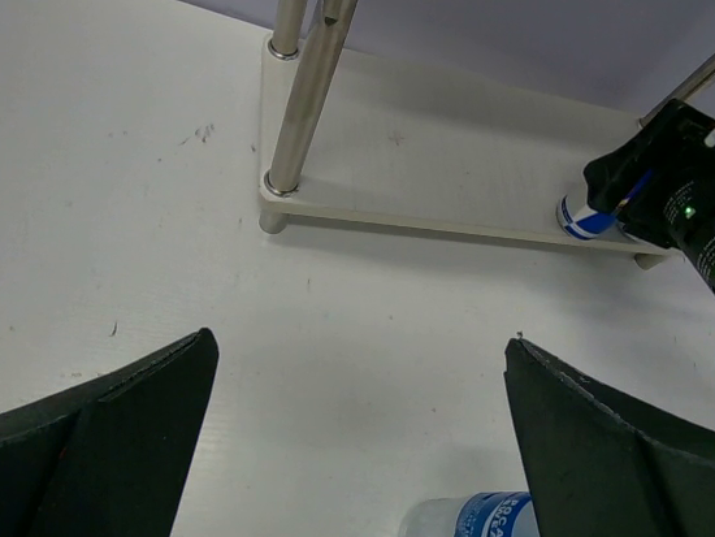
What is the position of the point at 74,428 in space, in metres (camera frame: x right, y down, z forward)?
(-0.046, 0.026, 0.083)

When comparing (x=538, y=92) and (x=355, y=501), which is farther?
(x=538, y=92)

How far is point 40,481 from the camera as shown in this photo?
0.075 metres

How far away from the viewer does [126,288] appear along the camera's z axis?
0.426 meters

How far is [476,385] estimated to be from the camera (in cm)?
48.0

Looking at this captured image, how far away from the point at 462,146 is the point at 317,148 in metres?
0.155

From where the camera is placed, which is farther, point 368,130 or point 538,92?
point 538,92

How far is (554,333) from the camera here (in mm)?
533

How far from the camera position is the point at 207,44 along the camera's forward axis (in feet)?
1.850

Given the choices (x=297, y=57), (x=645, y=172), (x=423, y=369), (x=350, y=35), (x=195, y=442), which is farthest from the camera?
(x=350, y=35)

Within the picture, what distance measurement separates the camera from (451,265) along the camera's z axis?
532 millimetres

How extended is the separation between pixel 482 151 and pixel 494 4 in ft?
0.533

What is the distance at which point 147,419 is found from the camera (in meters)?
0.107

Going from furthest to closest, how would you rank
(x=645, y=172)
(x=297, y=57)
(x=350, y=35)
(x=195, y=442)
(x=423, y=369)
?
(x=350, y=35) > (x=297, y=57) > (x=423, y=369) > (x=645, y=172) > (x=195, y=442)

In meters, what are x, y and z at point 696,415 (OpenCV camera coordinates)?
(0.378, 0.164, 0.541)

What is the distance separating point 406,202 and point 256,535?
0.986 ft

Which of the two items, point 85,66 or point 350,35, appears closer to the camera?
point 85,66

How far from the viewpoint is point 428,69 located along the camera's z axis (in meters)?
0.559

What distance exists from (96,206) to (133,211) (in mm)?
29

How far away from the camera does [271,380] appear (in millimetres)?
426

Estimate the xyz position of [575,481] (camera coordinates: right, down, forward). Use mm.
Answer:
(42, 41, 94)

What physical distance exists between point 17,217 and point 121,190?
0.082 meters

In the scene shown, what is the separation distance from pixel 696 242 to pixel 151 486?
0.366 meters
